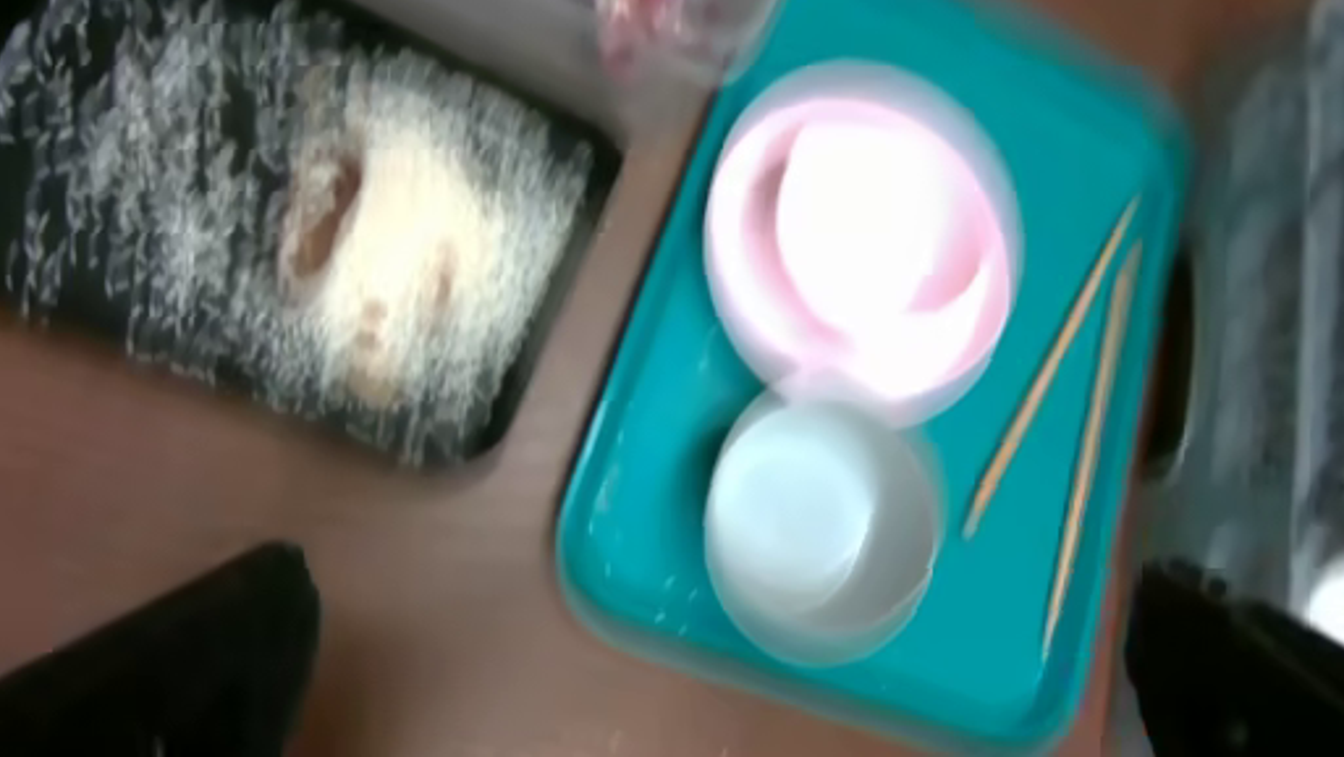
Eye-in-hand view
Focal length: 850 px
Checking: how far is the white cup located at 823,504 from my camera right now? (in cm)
That's 44.3 centimetres.
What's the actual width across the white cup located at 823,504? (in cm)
About 11.2 centimetres across.
